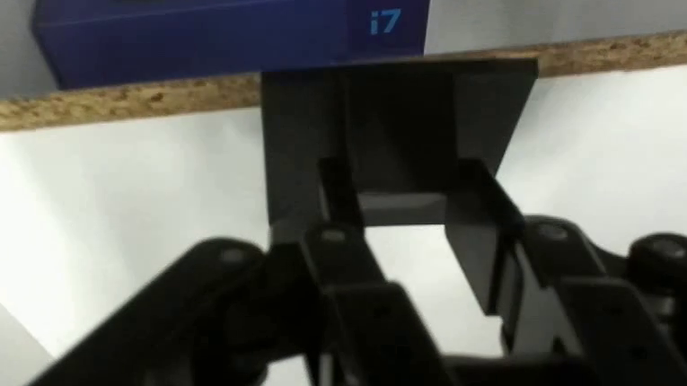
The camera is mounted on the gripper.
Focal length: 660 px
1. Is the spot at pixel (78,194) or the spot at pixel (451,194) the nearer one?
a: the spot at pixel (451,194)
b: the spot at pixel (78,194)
a
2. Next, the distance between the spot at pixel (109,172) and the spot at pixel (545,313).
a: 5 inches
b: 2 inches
a
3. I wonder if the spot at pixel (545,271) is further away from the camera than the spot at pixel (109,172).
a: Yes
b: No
b
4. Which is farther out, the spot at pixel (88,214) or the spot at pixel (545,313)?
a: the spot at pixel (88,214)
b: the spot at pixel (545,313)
a
